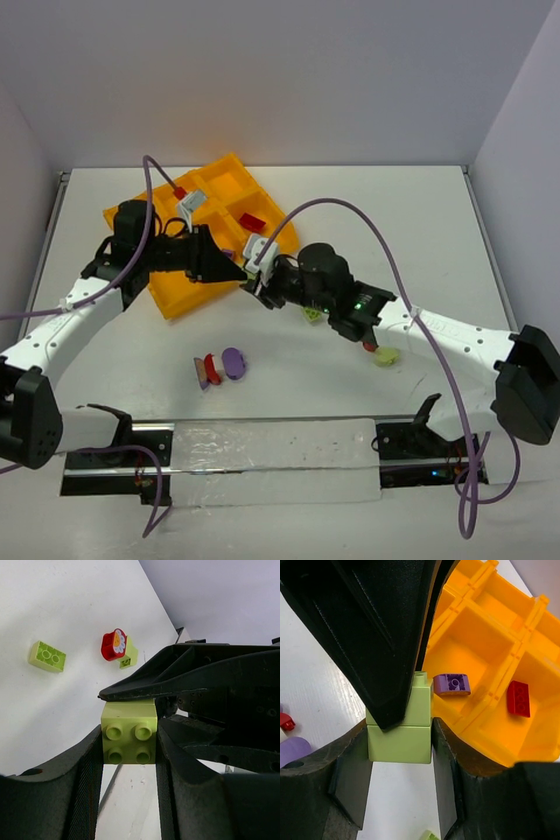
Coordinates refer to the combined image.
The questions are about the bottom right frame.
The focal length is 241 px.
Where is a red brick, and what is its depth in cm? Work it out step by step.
Pixel: (518, 698)
Endpoints: (507, 699), (529, 699)
Span in the image = 529 - 507 = 22 px
Actual span ≈ 3.8 cm
Depth = focal length · actual span / span in the image = 241 · 3.8 / 22 = 41.6 cm
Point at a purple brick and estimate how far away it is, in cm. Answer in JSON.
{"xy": [452, 684], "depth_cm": 38.7}
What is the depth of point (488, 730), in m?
0.399
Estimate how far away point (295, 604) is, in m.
0.094
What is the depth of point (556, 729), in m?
0.354
